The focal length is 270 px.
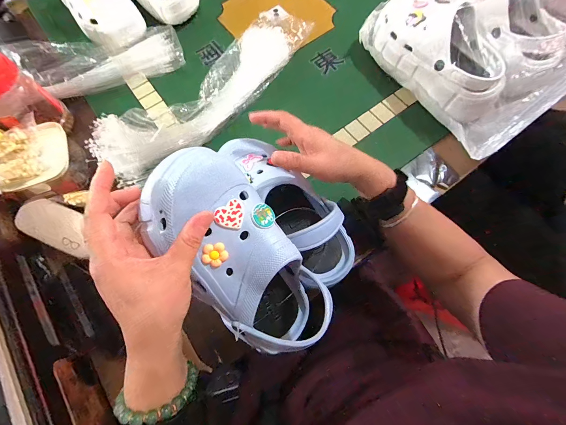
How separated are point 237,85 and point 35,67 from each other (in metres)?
0.375

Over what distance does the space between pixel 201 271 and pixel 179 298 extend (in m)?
0.038

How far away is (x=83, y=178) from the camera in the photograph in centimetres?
47.0

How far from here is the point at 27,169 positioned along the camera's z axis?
40.4 cm

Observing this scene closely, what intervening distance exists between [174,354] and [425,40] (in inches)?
21.91

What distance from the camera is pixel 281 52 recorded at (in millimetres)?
531

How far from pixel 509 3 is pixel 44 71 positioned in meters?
0.810

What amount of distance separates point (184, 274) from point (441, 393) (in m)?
0.341

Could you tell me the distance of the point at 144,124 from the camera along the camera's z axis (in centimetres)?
47.2

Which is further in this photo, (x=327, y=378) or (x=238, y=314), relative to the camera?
(x=327, y=378)

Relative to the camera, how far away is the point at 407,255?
0.394 metres

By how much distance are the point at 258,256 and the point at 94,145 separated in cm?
36.5

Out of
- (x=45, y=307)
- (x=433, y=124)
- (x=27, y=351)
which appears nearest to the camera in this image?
(x=27, y=351)

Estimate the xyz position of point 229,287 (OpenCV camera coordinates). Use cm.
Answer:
(-5.3, 7.3, 26.2)

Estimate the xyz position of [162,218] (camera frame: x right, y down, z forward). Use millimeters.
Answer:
(-105, 5, 234)

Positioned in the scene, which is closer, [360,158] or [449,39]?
[360,158]

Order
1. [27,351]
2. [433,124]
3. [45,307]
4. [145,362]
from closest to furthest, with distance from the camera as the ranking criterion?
1. [145,362]
2. [27,351]
3. [45,307]
4. [433,124]

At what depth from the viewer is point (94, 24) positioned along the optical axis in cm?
52.4

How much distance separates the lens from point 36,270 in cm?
41.0

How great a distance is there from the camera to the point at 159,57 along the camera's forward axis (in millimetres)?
542

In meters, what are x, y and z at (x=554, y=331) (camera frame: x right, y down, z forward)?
(0.259, 0.113, 0.255)

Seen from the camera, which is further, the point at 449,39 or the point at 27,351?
the point at 449,39

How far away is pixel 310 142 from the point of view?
12.63 inches
